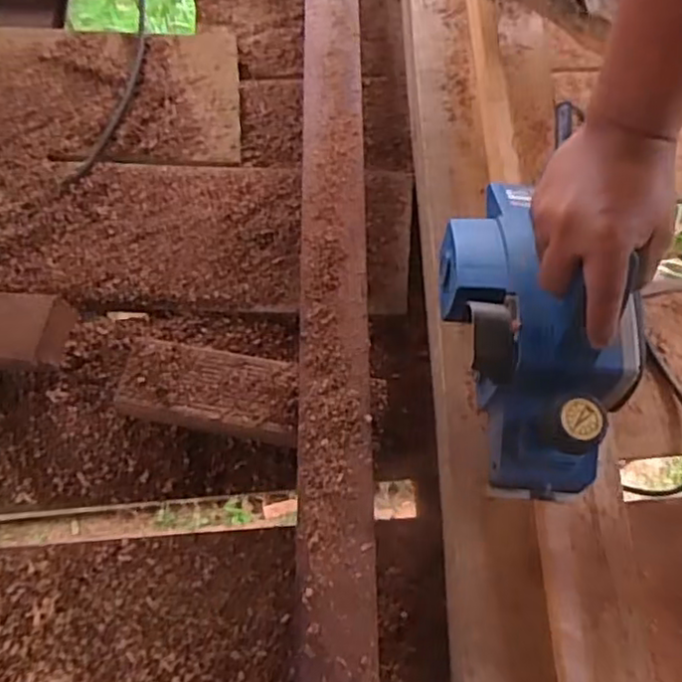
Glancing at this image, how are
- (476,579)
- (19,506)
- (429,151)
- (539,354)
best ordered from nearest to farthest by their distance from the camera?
(539,354)
(476,579)
(19,506)
(429,151)

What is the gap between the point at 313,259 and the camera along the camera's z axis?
0.662 metres

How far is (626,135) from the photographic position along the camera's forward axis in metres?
0.403

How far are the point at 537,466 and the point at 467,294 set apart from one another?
5.46 inches

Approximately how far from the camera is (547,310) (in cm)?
48.8

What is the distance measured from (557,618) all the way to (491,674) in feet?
0.213

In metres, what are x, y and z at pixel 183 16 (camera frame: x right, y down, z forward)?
(-0.202, -0.416, 0.850)

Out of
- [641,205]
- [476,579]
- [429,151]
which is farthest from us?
[429,151]

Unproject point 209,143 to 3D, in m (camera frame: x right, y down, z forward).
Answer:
(-0.151, -0.227, 0.763)

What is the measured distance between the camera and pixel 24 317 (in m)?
0.619

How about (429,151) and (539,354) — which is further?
(429,151)

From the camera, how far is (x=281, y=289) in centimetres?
69.1

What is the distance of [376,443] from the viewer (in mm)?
596

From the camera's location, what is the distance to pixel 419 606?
58.7cm

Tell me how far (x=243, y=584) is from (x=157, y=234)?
37.0 cm

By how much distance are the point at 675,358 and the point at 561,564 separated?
29.1 cm

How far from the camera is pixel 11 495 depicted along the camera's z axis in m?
0.619

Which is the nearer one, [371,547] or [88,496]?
[371,547]

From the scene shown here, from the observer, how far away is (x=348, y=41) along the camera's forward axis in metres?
0.790

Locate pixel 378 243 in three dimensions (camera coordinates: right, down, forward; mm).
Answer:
(40, -104, 708)

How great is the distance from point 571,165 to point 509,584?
321mm

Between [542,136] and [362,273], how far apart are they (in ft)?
0.796

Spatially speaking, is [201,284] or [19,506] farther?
[201,284]
